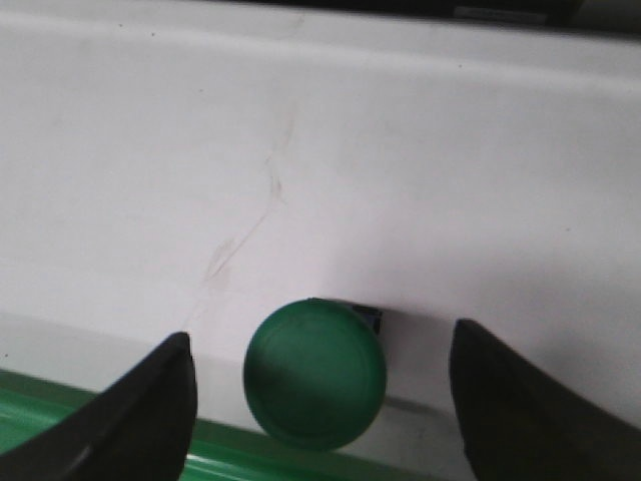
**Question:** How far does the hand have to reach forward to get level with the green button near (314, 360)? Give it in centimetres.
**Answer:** 1.3

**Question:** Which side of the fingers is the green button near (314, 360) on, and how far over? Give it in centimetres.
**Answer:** left 0.4

